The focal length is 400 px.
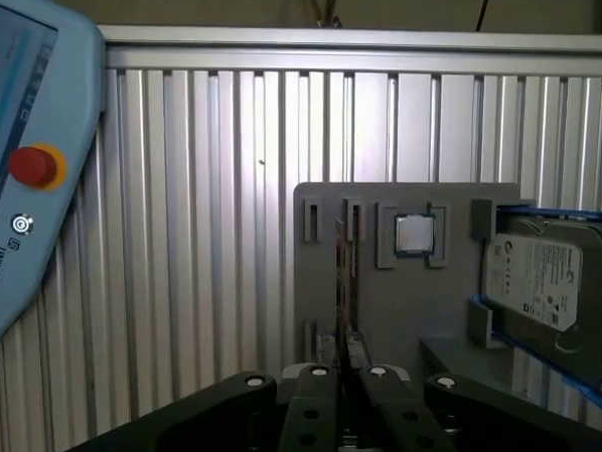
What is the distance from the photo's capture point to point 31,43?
1.029ft

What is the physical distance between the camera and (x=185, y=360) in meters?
0.366

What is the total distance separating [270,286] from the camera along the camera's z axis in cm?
36.3

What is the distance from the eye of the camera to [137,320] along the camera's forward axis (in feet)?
1.188

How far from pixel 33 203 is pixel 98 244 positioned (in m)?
0.059

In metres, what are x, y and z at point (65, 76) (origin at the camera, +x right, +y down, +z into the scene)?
(-0.184, -0.118, 0.316)

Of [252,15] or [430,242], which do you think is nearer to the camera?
[430,242]

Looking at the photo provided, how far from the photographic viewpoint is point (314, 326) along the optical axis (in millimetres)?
359

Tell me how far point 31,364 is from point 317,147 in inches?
12.91

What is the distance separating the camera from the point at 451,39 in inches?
13.77

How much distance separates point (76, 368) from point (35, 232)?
0.133 metres

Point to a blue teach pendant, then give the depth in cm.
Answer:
[27, 159], 30.1 cm

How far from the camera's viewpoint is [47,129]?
0.318 meters

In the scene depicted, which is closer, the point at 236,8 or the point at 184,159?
the point at 184,159

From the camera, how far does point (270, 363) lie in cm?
36.7

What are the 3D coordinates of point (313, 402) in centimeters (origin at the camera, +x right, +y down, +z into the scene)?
(0.3, 4.2, 9.3)

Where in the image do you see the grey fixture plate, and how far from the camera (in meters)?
(390, 321), 0.360 meters

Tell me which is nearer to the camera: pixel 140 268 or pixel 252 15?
pixel 140 268

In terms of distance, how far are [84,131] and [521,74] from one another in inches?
14.97

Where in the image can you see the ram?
[339,280]
